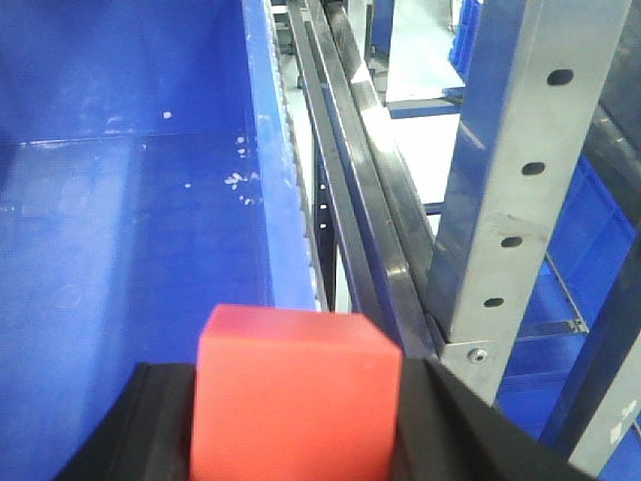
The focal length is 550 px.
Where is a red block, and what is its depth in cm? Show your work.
Location: (296, 405)
Edge pixels: (194, 417), (394, 433)
Apparent size = sqrt((394 - 194)^2 + (433 - 417)^2) = 201 px
Real size ≈ 3.3 cm
Distance = focal length * real size / apparent size = 550 * 3.3 / 201 = 9.0 cm
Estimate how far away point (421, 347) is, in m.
0.40
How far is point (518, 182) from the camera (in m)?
0.28
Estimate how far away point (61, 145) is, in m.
0.58
